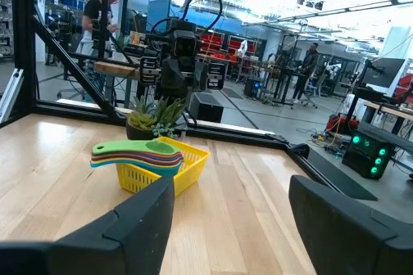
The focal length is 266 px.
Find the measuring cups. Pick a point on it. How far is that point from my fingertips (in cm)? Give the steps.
Where the fingertips would meet: pixel (234, 190), depth ≈ 10.9 cm
Measuring cups: pixel (138, 154), depth ≈ 40.5 cm
Forward = object depth - fingertip depth = 40.5 - 10.9 = 29.6 cm
Right of the fingertips ≈ -11.8 cm
Down from the fingertips ≈ -0.5 cm
Total distance = √(forward² + right² + down²) = √(29.6² + (-11.8)² + (-0.5)²) = 31.9 cm
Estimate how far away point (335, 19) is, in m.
4.805
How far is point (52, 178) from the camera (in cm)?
42.9
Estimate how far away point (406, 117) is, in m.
2.841
